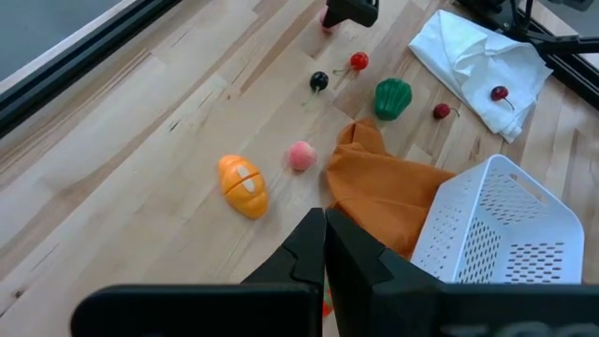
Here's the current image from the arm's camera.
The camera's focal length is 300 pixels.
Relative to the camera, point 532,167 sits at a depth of 49 centimetres.
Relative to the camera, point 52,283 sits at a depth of 26 centimetres.
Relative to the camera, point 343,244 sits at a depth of 8 centimetres.
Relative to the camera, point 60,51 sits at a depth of 31 centimetres.
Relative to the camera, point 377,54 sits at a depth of 46 centimetres.
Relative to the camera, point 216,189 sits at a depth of 33 centimetres.
